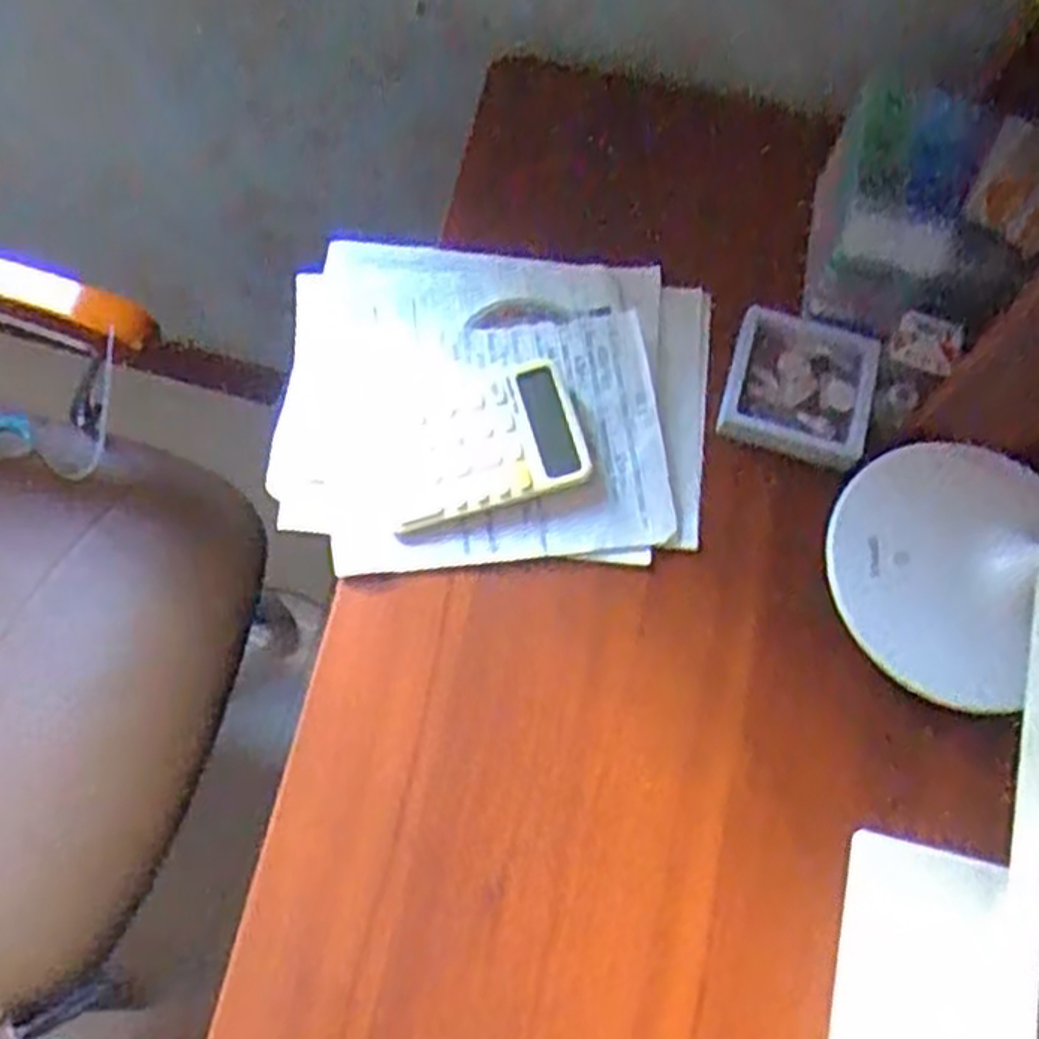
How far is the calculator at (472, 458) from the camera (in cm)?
64.4
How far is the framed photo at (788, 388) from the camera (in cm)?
67.7
